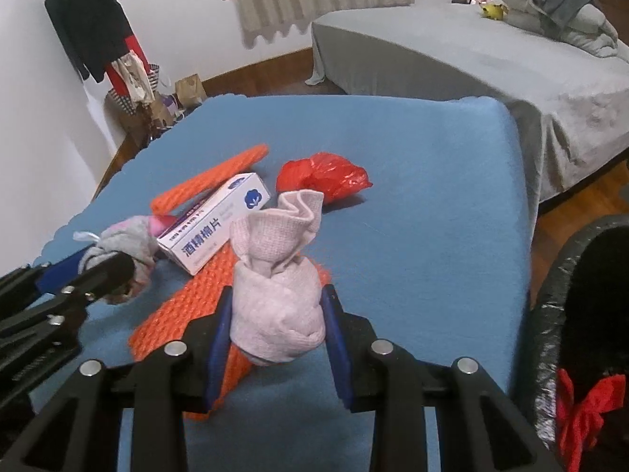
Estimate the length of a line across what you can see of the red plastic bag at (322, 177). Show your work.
True span ≈ 7.8 cm
Endpoints: (283, 167), (365, 188)
Span in pixels = sqrt((365 - 283)^2 + (188 - 167)^2) = 85 px
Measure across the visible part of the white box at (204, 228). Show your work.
True span ≈ 10.4 cm
Endpoints: (172, 260), (258, 176)
Span in pixels = sqrt((258 - 172)^2 + (260 - 176)^2) = 120 px
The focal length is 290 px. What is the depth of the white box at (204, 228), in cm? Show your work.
Depth = focal length * true span / span in pixels = 290 * 10.4 / 120 = 25.1 cm
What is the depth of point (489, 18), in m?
1.140
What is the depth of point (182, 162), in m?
0.423
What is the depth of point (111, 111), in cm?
165.0
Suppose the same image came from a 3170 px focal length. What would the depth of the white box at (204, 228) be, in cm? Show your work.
Depth = focal length * true span / span in pixels = 3170 * 10.4 / 120 = 274.7 cm
